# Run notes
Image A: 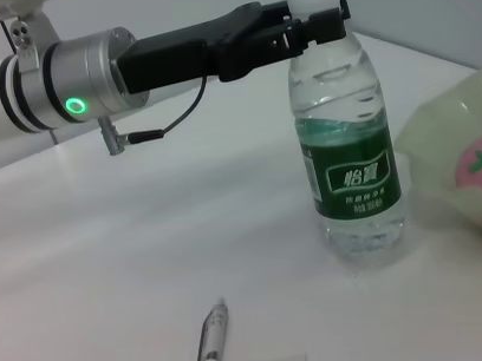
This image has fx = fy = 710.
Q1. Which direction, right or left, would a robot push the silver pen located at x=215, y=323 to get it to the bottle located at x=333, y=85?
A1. right

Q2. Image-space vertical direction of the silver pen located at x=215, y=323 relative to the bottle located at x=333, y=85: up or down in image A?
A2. down

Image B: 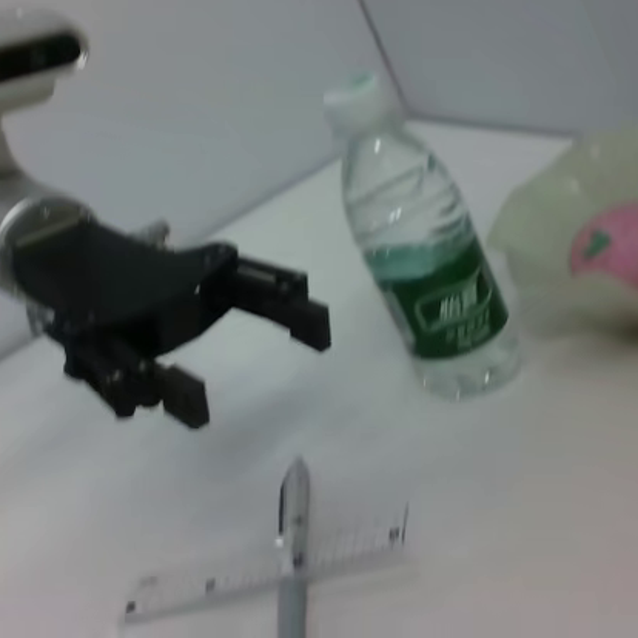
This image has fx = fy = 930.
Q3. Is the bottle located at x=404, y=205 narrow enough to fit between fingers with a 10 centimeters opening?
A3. Yep

